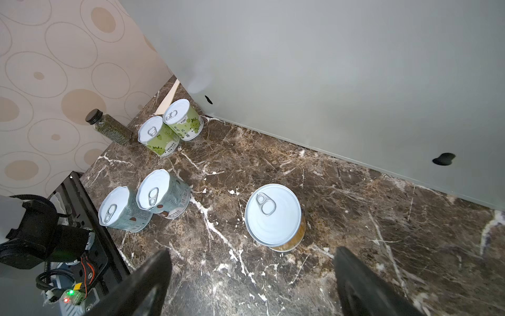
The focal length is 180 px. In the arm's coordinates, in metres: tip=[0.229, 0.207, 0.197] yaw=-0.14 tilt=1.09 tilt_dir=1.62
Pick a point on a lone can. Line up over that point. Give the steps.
Lone can: pixel (274, 216)
Where the gripper would land: (297, 272)
Error right in the picture ≈ -0.013 m
Error up in the picture ≈ 0.056 m
Picture right, in the arm's axes = (cos(yaw), sin(yaw)) = (cos(-0.14), sin(-0.14)) = (0.990, -0.140)
Picture up, in the arm's axes = (-sin(yaw), cos(yaw)) = (0.140, 0.990)
Move = error right · picture right + error up · picture up = -0.013 · (0.990, -0.140) + 0.056 · (0.140, 0.990) = (-0.005, 0.057) m
Target = tip + move = (0.229, 0.207) + (-0.005, 0.057) = (0.224, 0.264) m
Distance to move = √((-0.005)² + 0.057²) = 0.057 m
Lined up already (within 0.02 m)? 0.057 ≥ 0.02, so no
